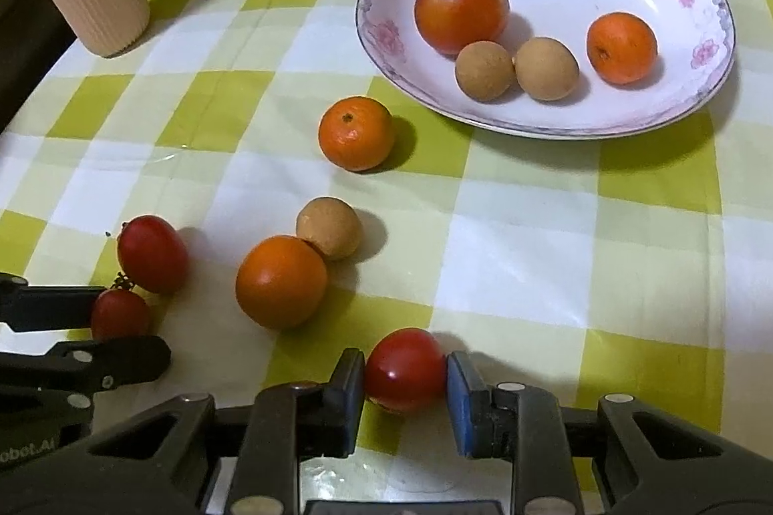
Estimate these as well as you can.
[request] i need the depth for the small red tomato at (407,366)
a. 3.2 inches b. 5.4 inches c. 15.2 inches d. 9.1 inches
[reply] b.
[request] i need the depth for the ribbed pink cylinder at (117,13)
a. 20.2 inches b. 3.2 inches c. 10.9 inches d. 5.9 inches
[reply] c.
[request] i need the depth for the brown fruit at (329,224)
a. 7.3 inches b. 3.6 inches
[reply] a.
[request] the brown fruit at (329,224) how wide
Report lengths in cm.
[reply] 2.6 centimetres
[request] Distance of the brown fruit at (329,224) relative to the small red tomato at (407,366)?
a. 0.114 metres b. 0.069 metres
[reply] b.
